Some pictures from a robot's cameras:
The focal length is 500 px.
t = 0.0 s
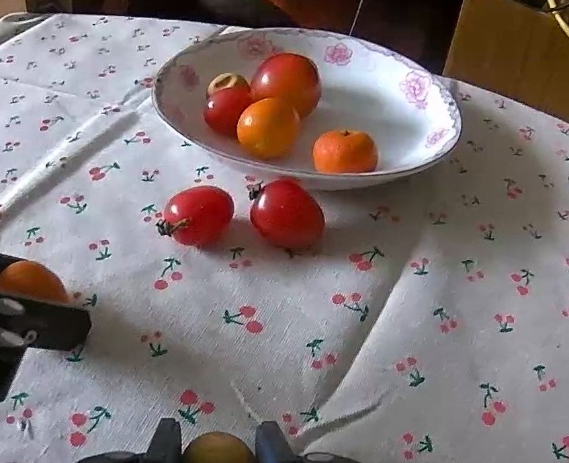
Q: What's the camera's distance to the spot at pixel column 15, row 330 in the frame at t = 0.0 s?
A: 13.3 centimetres
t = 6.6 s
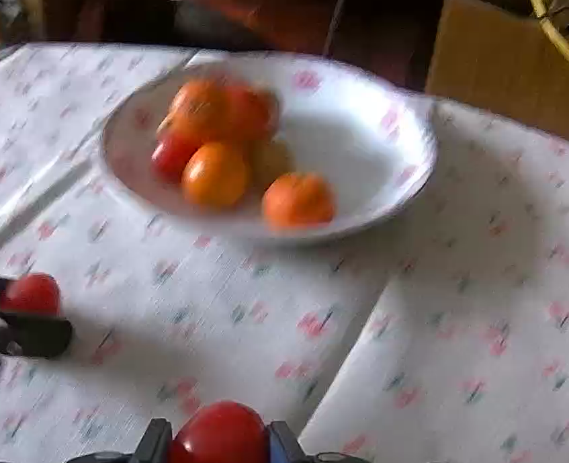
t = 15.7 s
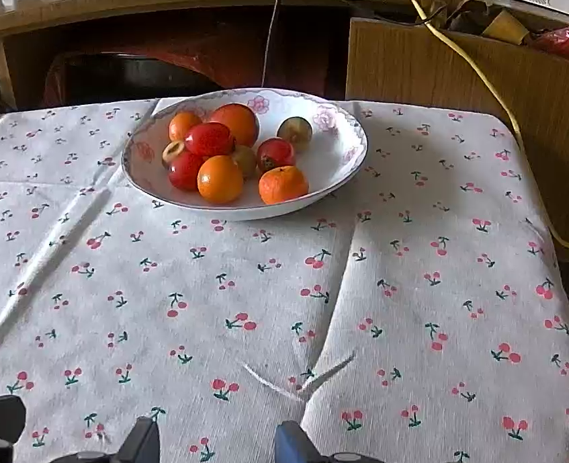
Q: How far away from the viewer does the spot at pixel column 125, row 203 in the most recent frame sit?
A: 36.4 centimetres
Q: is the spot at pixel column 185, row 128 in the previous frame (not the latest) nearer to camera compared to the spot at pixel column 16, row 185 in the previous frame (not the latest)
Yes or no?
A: yes
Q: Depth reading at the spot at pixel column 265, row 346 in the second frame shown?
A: 20.3 centimetres
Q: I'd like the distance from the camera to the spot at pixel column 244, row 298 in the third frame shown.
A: 29.0 centimetres
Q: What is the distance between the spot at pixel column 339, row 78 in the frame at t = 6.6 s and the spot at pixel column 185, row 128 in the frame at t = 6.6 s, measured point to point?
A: 12.8 centimetres
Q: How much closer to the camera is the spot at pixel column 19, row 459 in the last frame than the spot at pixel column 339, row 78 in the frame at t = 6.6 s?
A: 11.8 centimetres
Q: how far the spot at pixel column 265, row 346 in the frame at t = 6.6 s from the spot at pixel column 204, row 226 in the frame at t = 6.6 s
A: 5.7 centimetres
